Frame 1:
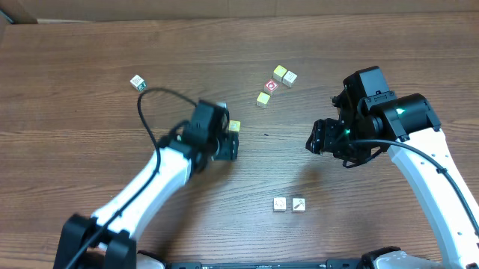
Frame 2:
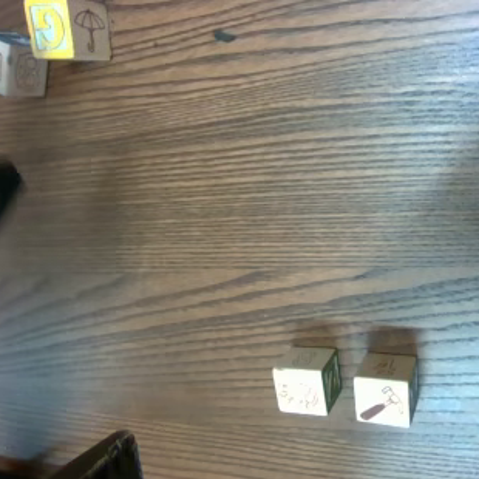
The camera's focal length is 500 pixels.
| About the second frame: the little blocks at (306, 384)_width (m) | 0.042 |
